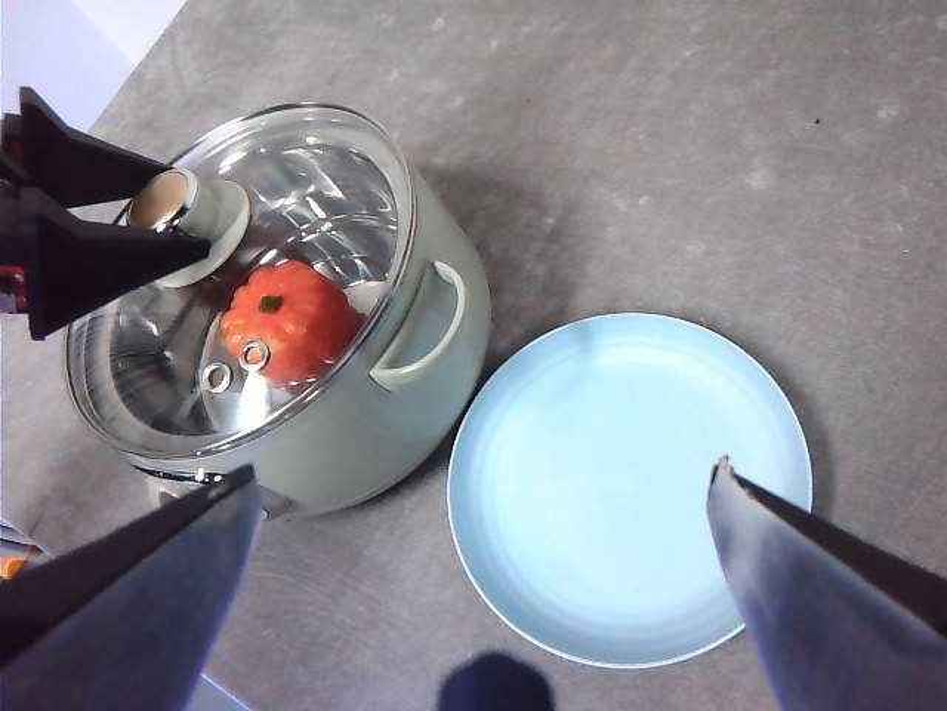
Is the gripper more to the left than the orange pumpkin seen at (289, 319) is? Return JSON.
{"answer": false}

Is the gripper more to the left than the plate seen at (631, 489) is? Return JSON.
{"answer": true}

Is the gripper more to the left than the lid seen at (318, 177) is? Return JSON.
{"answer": false}

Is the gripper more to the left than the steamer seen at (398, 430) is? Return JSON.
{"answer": false}

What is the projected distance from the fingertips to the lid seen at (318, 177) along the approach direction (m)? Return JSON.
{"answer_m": 0.352}

